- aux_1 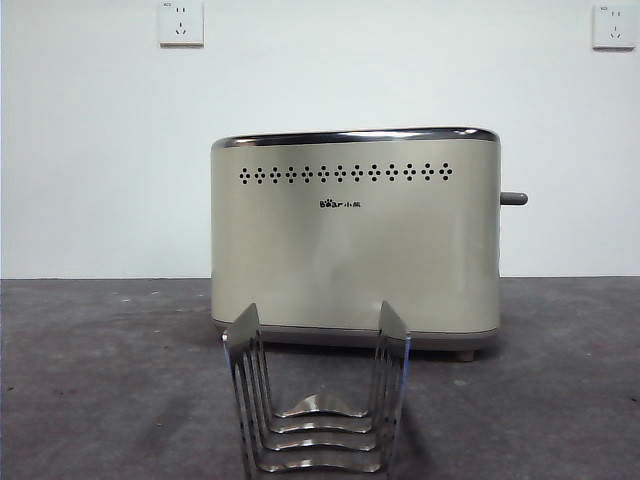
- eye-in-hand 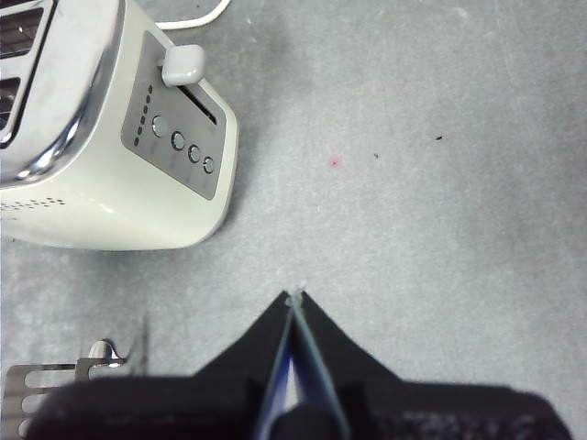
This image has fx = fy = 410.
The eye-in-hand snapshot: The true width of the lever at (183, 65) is 2.8 centimeters.
